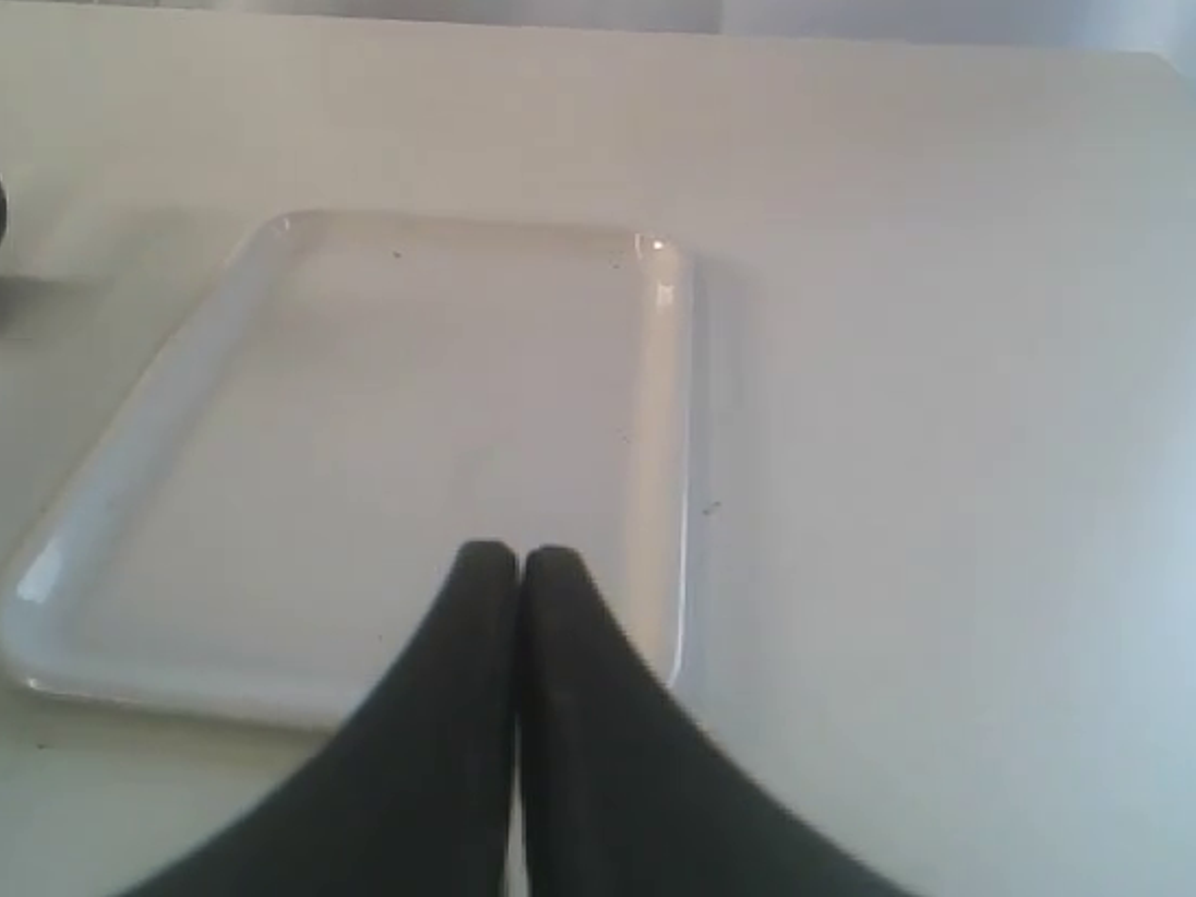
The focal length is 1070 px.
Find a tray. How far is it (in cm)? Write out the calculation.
Position in the image: (671, 439)
Edges: (90, 454), (687, 493)
Size in the image = sqrt((687 - 90)^2 + (493 - 454)^2) = 598 px
Real size ≈ 20.6 cm
Depth = focal length * real size / size in the image = 1070 * 20.6 / 598 = 36.9 cm
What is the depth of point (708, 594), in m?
0.328
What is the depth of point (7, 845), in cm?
26.8
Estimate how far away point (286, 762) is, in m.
0.285
